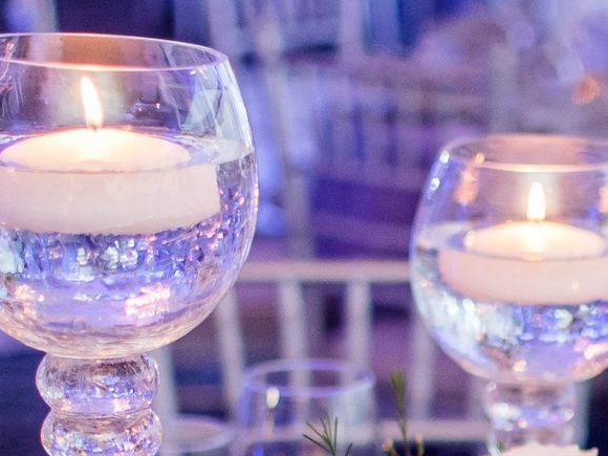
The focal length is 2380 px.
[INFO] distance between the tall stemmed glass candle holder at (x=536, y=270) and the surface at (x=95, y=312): 40.4 centimeters
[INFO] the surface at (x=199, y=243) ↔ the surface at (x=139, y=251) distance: 2.6 centimeters
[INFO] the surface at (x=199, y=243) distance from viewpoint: 91.1 centimeters
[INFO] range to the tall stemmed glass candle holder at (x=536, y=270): 124.5 centimeters
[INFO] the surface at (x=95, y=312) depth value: 89.7 centimeters
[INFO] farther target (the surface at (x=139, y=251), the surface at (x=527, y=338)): the surface at (x=527, y=338)
